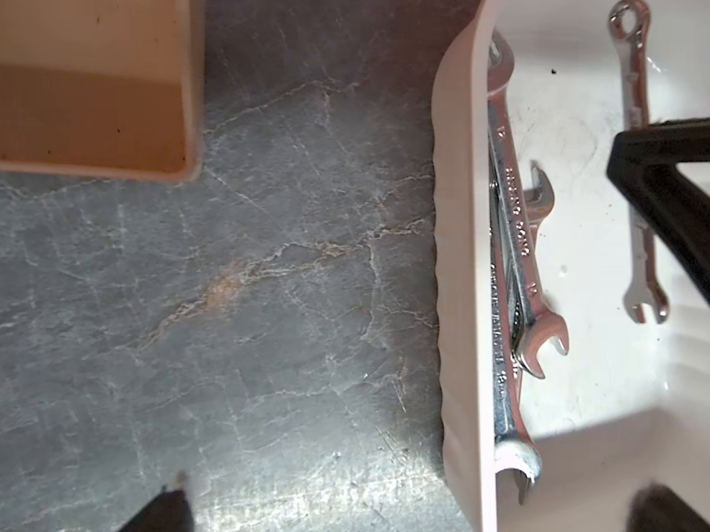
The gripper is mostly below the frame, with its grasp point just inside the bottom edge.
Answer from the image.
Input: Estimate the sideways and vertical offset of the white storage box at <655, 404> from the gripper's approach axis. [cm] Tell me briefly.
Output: Move the gripper 13.7 cm right and 11.3 cm down.
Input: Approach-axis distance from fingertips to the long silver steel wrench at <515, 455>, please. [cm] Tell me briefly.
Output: Roughly 9.9 cm ahead of the tips.
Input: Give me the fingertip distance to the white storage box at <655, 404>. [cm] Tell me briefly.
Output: 22.7 cm in a straight line.
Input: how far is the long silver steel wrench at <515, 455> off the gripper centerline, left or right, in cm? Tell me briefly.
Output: It comes to 4.9 cm right.
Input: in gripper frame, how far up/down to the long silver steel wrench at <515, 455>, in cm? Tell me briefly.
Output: It's 10.1 cm down.
